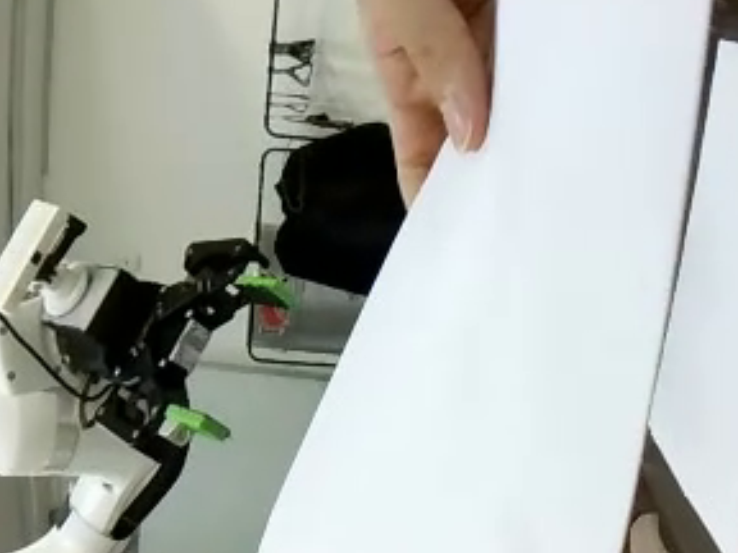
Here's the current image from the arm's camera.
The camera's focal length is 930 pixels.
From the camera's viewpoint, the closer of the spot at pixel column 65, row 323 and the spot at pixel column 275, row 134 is the spot at pixel column 65, row 323.
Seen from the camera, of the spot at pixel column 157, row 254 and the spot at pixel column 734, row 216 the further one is the spot at pixel column 157, row 254.
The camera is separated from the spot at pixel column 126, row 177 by 4.10 metres.
